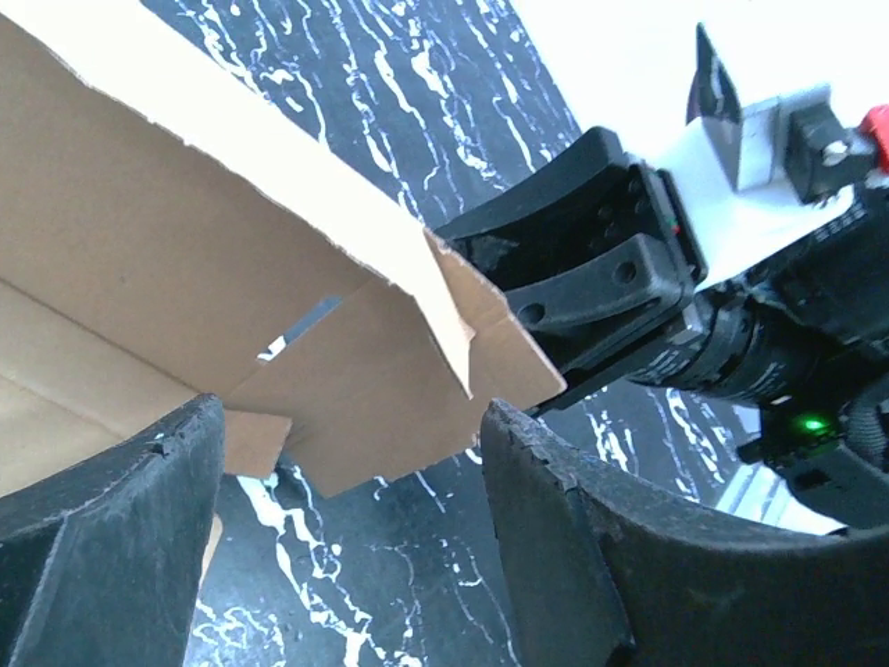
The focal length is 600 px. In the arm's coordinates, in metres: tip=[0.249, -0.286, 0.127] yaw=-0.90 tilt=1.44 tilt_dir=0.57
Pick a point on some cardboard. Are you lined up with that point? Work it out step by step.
Cardboard: pixel (72, 223)
Spot straight below the gripper: (170, 505)
Offset right in the image ≈ -0.065 m
Offset up in the image ≈ 0.064 m
Image right, in the arm's axes = (cos(yaw), sin(yaw)) = (cos(-0.90), sin(-0.90)) = (0.622, -0.783)
Image up, in the arm's axes = (-sin(yaw), cos(yaw)) = (0.783, 0.622)
Move = offset right × image right + offset up × image up = -0.065 × (0.622, -0.783) + 0.064 × (0.783, 0.622) = (0.010, 0.091) m
Target = tip + move = (0.249, -0.286) + (0.010, 0.091) = (0.259, -0.195) m
Distance to move = √(0.010² + 0.091²) = 0.092 m
Lined up (within 0.02 m)? 0.092 ≥ 0.02, so no
